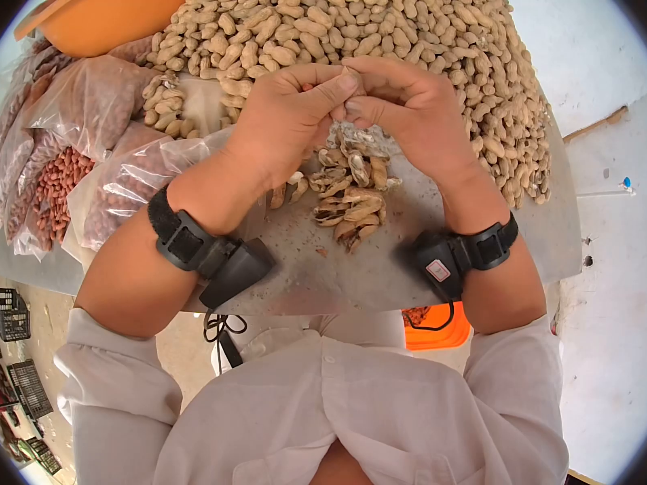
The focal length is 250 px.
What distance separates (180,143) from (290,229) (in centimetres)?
13.7

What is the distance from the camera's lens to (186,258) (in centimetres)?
15.6

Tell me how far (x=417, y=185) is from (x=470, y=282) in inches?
4.70

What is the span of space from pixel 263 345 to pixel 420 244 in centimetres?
36.2

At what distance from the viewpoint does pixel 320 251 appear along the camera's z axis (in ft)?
0.775

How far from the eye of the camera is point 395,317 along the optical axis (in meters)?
0.506

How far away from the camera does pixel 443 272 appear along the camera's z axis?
207 millimetres

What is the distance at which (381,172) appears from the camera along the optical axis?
8.96 inches

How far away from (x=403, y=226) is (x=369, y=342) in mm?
302

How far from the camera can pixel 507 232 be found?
17.0cm

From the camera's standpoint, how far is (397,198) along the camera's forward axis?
0.824ft

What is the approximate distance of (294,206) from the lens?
242mm

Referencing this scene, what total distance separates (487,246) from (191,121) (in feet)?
1.050

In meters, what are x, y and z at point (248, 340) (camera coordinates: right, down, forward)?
(-0.146, 0.193, 0.444)

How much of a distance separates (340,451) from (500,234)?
0.212 m

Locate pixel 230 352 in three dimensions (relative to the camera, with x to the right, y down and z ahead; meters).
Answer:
(-0.186, 0.222, 0.438)

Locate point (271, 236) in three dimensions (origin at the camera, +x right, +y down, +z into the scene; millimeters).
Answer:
(-51, -6, 236)

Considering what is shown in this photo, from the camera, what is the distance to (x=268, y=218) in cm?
23.8
